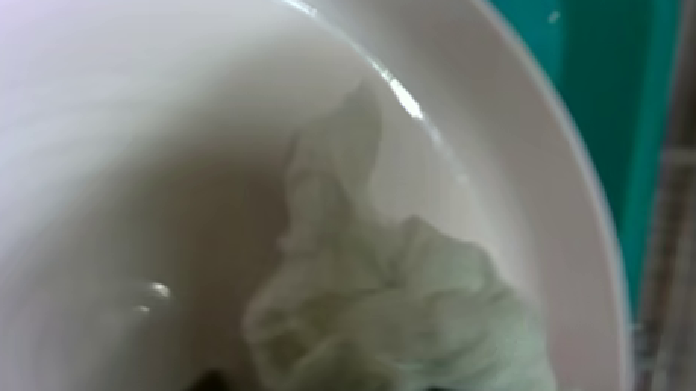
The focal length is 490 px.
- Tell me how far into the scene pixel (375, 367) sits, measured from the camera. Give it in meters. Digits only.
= 0.08
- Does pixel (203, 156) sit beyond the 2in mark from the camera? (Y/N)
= Y
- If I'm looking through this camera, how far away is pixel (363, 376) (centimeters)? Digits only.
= 8
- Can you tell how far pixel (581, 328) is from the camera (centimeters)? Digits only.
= 11
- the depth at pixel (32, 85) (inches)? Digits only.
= 4
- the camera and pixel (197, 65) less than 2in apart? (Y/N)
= N
